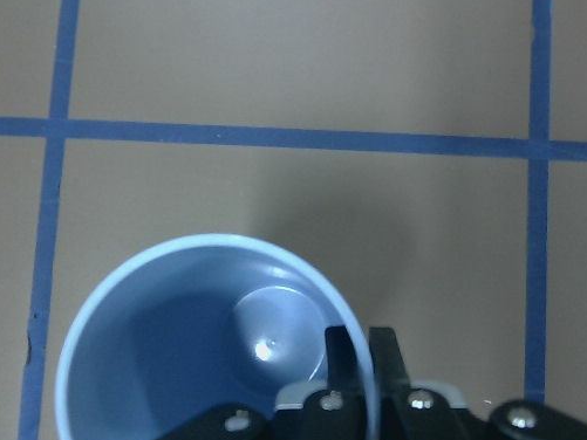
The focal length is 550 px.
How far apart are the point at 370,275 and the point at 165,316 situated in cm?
11.0

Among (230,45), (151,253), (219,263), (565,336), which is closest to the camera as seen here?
(151,253)

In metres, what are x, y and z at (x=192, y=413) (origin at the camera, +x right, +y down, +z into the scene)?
(-0.036, 0.070, 0.198)

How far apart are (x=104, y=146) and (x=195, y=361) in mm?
128

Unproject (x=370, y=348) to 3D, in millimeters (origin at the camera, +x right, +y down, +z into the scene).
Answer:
(21, 35, 149)

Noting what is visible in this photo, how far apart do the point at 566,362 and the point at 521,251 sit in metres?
0.057

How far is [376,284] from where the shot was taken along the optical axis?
10.35 inches

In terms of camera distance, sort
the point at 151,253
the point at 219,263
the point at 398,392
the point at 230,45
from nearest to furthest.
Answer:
the point at 398,392 < the point at 151,253 < the point at 219,263 < the point at 230,45

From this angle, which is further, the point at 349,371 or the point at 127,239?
the point at 127,239

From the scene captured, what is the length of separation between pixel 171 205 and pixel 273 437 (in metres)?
0.183

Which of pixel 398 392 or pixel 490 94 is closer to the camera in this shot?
pixel 398 392

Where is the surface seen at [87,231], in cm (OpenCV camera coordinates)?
(-10.1, 0.6, 27.5)

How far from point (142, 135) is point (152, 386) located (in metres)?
0.139

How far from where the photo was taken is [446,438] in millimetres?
98

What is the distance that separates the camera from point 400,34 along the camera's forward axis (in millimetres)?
274

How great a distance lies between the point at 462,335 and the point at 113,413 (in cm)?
16.4

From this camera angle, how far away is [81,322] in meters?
0.152

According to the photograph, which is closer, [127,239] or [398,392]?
[398,392]

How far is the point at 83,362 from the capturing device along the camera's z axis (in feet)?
0.510

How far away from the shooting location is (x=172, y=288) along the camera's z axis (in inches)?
7.18

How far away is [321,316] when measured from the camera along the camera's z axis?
232 mm

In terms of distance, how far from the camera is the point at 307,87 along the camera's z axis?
0.900ft

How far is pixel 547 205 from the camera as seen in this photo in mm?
261
